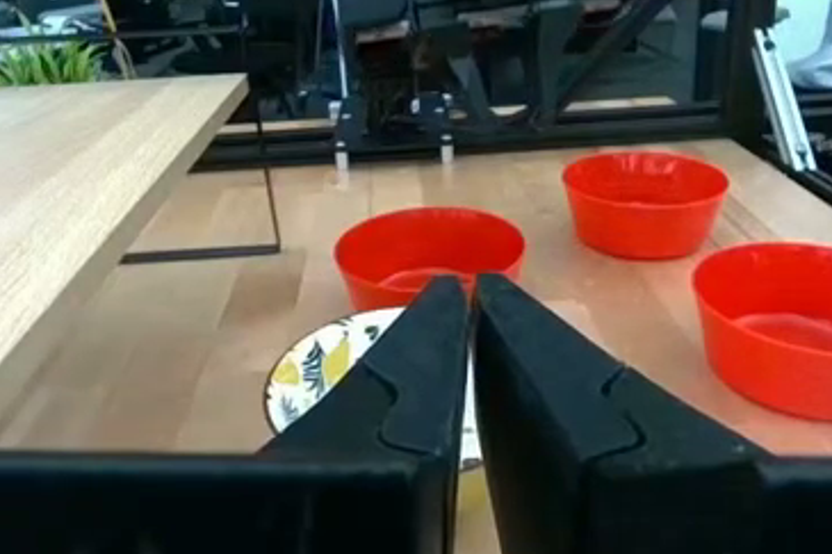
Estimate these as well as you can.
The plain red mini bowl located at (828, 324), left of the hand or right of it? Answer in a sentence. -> The side of the gripper that the plain red mini bowl located at (828, 324) is on is the right.
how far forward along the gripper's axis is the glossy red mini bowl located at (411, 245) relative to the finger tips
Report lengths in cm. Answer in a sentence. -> Along the gripper's pointing direction, the glossy red mini bowl located at (411, 245) lies ahead of the fingertips by 36 centimeters.
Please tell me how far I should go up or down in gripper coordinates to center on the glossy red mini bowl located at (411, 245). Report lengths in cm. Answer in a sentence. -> The up/down offset of the glossy red mini bowl located at (411, 245) from the tool axis, in the gripper frame, is 16 centimeters down.
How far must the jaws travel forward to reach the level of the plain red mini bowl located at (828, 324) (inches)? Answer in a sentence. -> Along where the gripper points, the separation between its tips and the plain red mini bowl located at (828, 324) is 11 inches.
